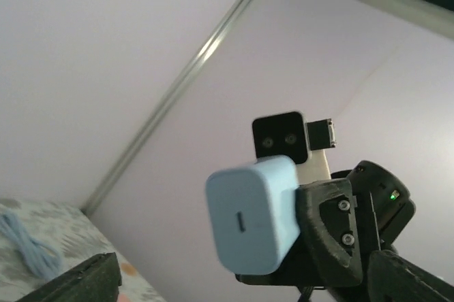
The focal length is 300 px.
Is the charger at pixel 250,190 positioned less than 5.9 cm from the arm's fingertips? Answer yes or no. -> yes
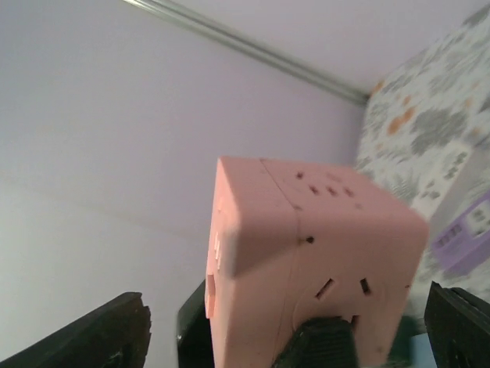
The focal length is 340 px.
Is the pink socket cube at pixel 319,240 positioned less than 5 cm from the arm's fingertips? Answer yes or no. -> yes
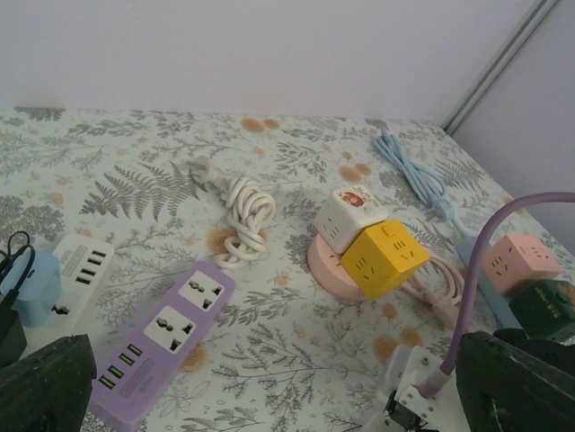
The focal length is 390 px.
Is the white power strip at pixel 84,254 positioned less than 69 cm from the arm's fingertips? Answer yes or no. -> yes
